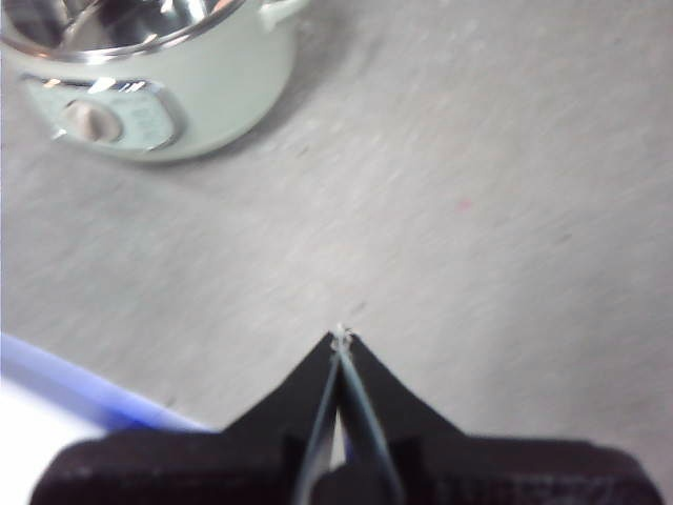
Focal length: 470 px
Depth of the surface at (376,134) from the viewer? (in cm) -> Approximately 45.8 centimeters.
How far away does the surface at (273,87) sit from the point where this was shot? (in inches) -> The surface at (273,87) sits about 16.8 inches away.
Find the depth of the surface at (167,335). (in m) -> Roughly 0.379 meters.
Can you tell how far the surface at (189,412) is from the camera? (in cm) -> 35.3 centimeters or so.
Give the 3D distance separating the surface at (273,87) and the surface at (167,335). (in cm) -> My estimate is 23.2 centimeters.
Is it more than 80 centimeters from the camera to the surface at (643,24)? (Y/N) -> N
